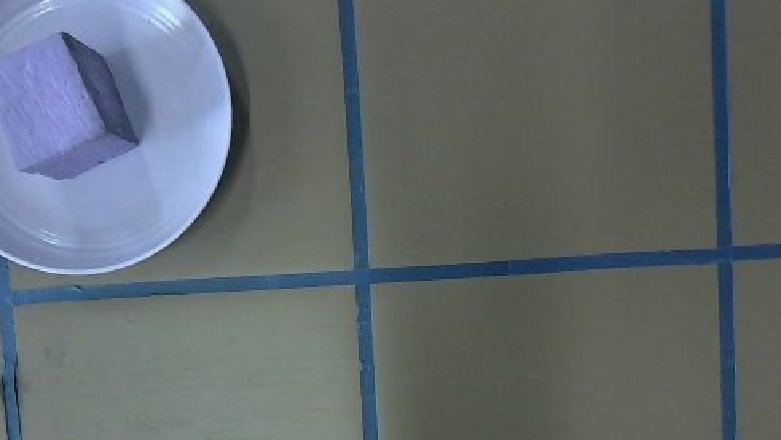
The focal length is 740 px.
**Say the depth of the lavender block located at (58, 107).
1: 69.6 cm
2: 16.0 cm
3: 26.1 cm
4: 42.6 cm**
4

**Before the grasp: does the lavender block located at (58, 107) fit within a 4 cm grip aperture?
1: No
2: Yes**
1

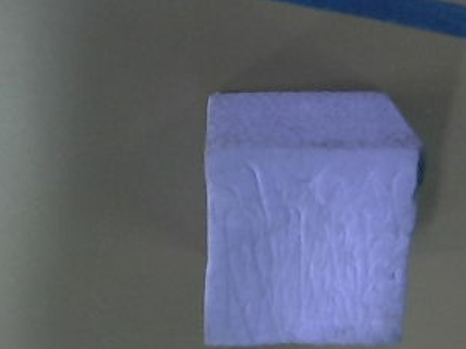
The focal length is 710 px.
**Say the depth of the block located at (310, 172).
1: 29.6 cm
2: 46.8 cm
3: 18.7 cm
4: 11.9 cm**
3

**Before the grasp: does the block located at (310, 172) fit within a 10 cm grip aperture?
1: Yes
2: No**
1

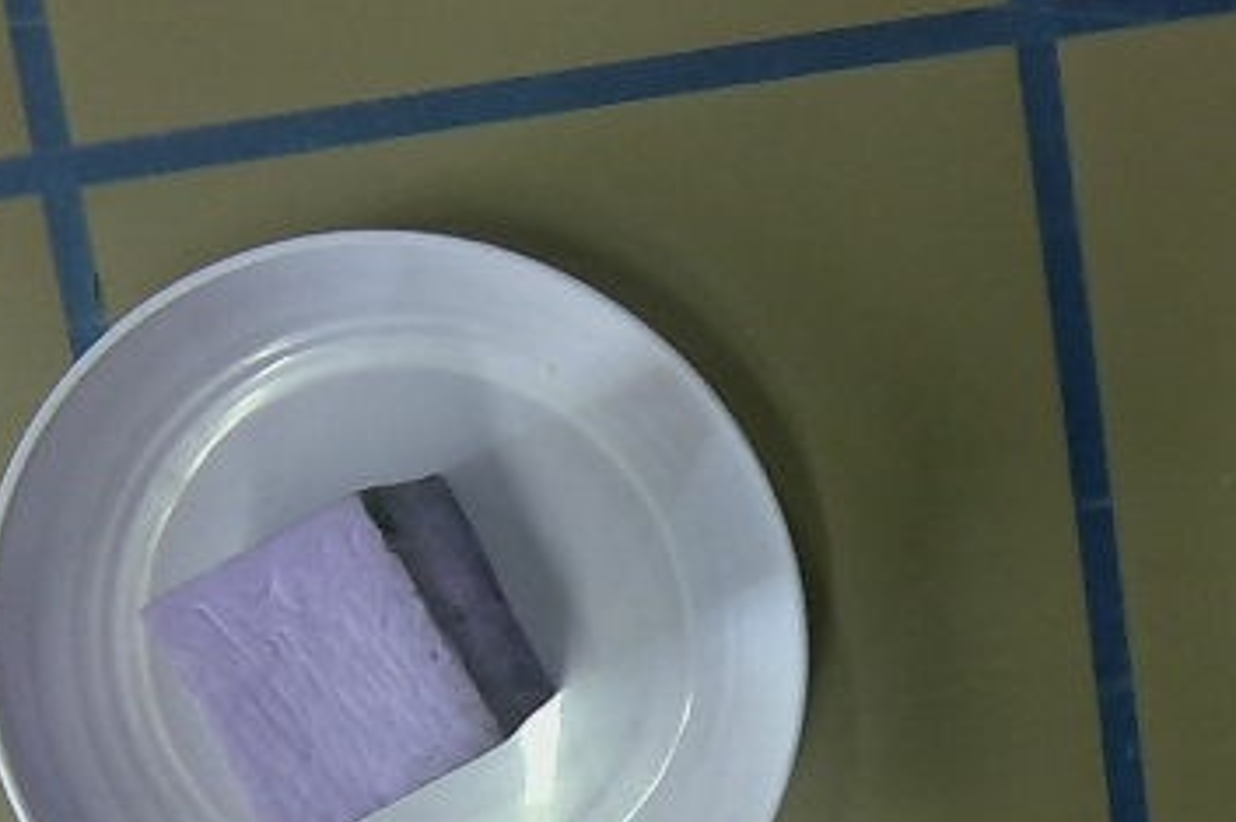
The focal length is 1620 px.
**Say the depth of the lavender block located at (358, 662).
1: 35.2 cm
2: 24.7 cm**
1

